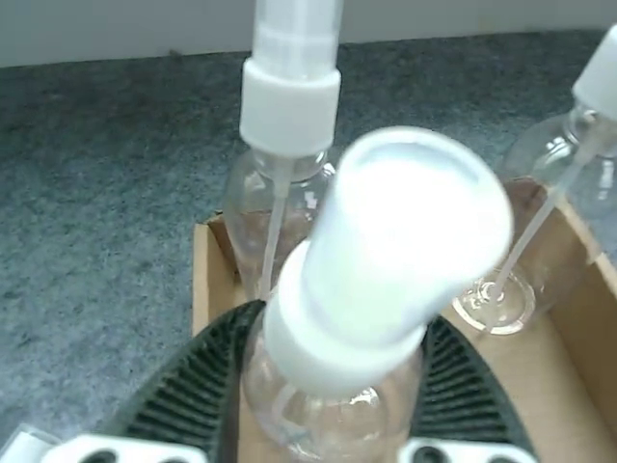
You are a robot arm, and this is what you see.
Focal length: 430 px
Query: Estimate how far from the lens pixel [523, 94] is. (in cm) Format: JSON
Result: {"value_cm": 29.0}
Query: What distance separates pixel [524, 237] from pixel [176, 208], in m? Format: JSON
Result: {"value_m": 0.169}
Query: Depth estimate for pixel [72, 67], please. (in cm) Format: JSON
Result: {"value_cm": 30.5}
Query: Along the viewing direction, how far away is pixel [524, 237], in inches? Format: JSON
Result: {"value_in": 5.8}
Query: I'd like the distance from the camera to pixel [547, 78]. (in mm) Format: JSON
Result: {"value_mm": 300}
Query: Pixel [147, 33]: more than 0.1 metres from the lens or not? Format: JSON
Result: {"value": true}
